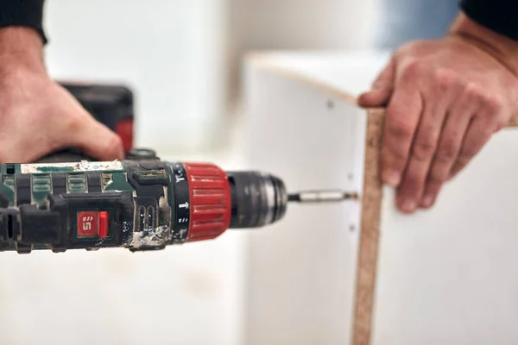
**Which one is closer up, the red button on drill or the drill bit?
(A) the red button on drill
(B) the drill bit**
A

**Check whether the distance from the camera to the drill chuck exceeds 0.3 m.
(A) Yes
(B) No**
A

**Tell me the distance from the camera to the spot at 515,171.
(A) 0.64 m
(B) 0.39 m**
A

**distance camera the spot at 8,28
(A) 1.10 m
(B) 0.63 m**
B

